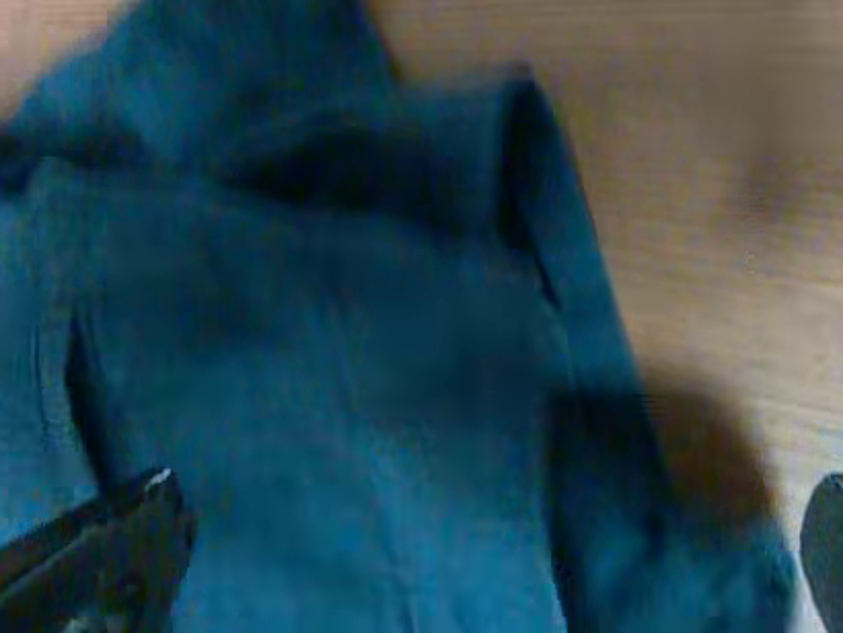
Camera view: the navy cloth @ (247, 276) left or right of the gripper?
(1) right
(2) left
(2) left
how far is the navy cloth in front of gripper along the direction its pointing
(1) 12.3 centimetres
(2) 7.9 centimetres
(2) 7.9 centimetres
